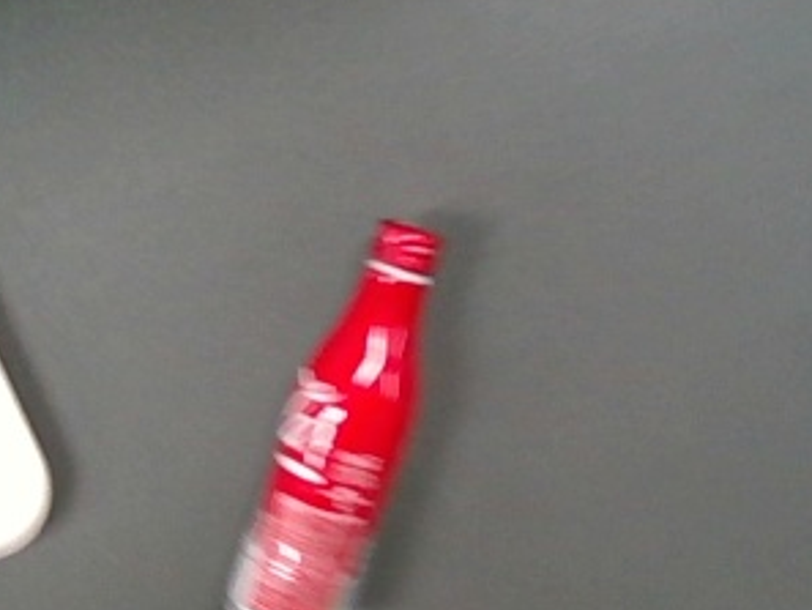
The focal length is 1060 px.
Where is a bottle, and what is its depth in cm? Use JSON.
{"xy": [334, 436], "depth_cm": 43.3}
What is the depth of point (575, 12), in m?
0.453
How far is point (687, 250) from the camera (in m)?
0.467
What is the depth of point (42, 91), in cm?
46.2
